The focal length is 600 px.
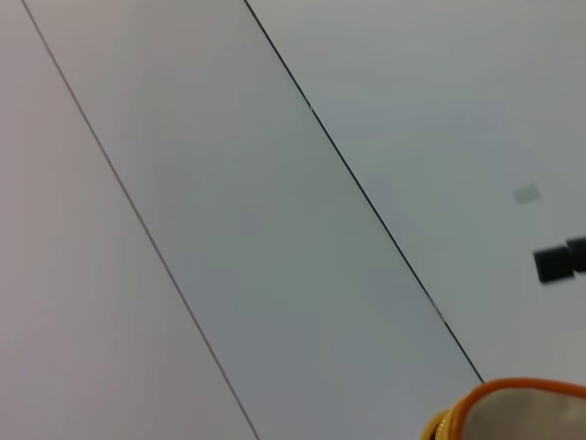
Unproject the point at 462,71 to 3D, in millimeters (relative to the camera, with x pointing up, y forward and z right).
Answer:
(181, 738, 206)

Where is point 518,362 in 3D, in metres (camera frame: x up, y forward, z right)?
(-0.172, 0.729, 0.272)

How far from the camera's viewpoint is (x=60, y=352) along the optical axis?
0.625 metres

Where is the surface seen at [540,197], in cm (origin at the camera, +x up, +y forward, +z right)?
(2.6, 72.0, 29.4)

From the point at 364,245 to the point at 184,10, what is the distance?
14.91 inches

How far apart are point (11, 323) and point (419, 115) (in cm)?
52.2

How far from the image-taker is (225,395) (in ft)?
2.148

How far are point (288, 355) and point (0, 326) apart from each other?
304mm

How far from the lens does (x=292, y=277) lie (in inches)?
28.04

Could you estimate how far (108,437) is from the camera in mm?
608

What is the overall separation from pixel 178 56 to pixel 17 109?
19.9 centimetres

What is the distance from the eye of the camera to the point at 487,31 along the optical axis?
72.8cm

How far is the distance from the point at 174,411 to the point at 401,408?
258 mm

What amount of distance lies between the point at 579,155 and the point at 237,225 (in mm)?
409

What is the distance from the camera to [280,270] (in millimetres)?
711

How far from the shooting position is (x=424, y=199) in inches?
29.56

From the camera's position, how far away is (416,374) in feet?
2.340

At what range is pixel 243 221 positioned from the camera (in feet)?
2.357
